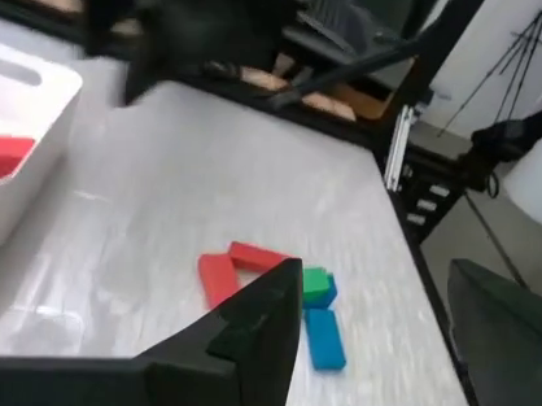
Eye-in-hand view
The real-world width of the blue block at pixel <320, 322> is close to 3 cm.
